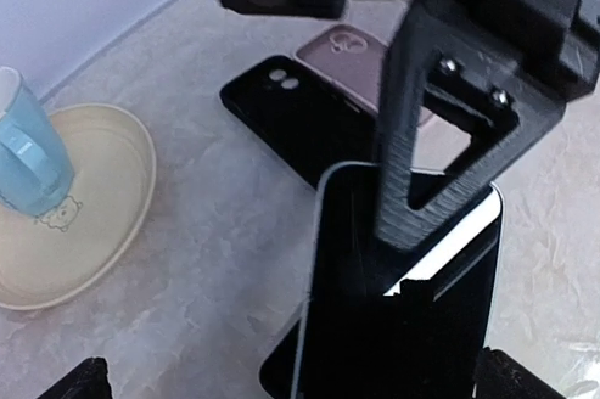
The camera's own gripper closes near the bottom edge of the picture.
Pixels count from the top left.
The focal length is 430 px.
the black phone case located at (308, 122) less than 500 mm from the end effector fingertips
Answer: Yes.
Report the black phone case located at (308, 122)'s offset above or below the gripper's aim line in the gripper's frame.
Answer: 31 mm down.
